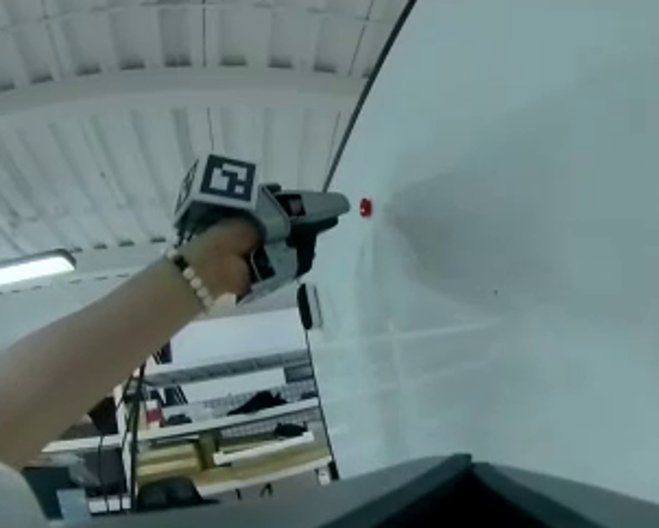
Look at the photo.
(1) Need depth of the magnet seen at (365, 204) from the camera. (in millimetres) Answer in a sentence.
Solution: From where the picture was taken, the magnet seen at (365, 204) is about 498 mm away.
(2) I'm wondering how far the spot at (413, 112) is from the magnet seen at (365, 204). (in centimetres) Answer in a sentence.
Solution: The distance from the magnet seen at (365, 204) to the spot at (413, 112) is 16.4 cm.
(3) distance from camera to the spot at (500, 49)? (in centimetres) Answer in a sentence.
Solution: From the lens, the spot at (500, 49) is about 22.4 cm away.
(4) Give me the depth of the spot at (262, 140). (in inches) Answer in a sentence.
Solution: The camera sees the spot at (262, 140) at a depth of 86.0 in.
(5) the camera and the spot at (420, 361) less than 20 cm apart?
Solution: nope
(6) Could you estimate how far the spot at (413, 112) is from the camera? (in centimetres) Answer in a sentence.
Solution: The estimated depth of the spot at (413, 112) from the camera is 36.5 cm.
